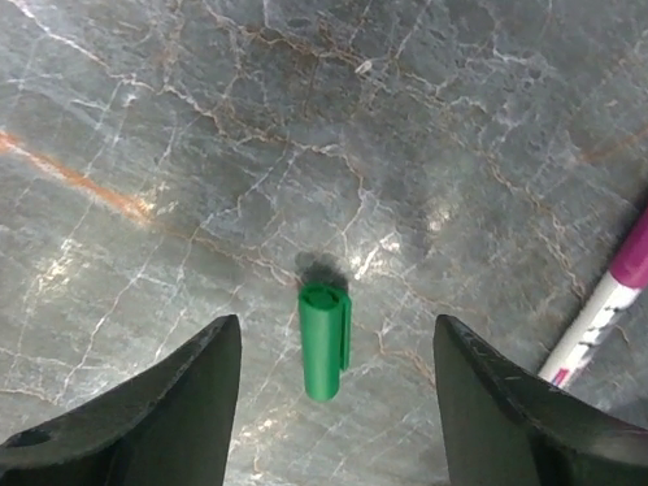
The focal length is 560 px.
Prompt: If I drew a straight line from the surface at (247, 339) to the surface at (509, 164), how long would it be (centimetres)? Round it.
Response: 9 cm

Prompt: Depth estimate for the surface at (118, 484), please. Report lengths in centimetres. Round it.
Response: 7 cm

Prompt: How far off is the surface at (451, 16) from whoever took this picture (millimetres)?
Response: 114 mm

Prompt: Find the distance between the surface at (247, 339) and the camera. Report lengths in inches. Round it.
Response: 7 in

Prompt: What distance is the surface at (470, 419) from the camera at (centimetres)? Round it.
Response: 10 cm

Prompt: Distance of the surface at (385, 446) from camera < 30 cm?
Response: yes

